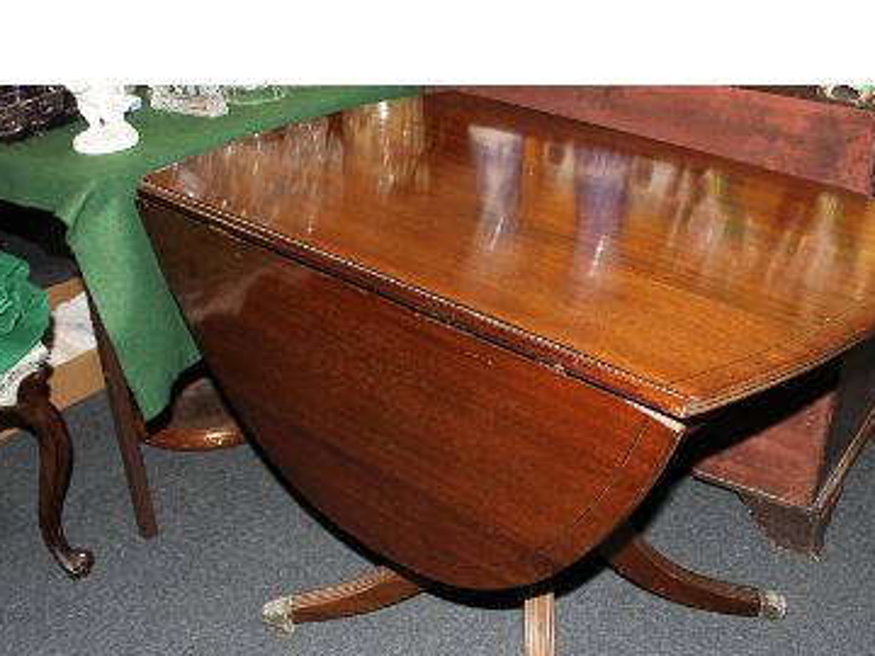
> Could you tell me whether the wooden leg @ (x=125, y=428) would fit into a gap 0.2 ft wide?
yes
> how far is the oval table top @ (x=572, y=239) from the wooden leg @ (x=125, y=428) in real life
In feet, please.
They're about 3 ft apart.
> What is the distance between the camera and the oval table top @ (x=572, y=239) (feet)?
I'd estimate 7 ft.
> If I'm looking through this camera, how far away is the wooden leg @ (x=125, y=428) (feet)?
I'd estimate 9 ft.
